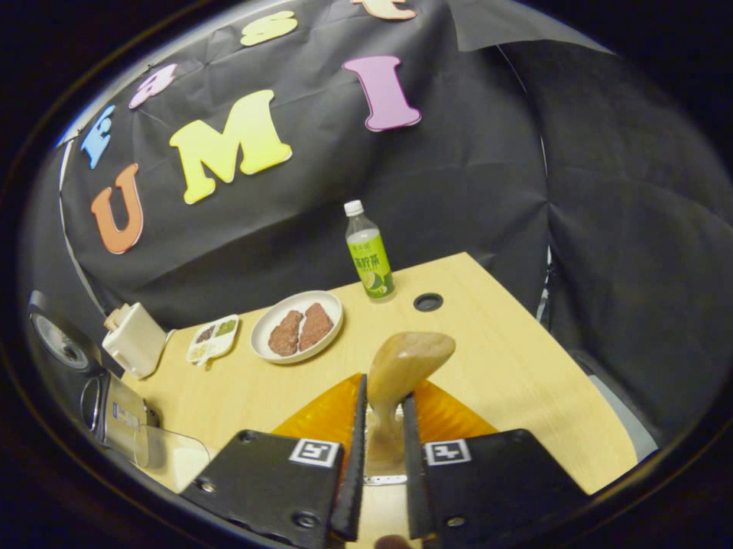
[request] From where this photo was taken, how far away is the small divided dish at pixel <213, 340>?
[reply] About 19 in
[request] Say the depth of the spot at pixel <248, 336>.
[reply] About 20 in
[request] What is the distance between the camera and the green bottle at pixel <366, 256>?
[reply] About 17 in
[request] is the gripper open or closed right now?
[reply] closed around something
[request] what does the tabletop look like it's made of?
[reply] light wood
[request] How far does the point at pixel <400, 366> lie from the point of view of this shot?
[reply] About 4 in
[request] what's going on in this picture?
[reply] a gripper holds a light brown object over a table with a plate of what looks like meat, a bottle and a small divided dish, in front of a black backdrop with colorful letters.
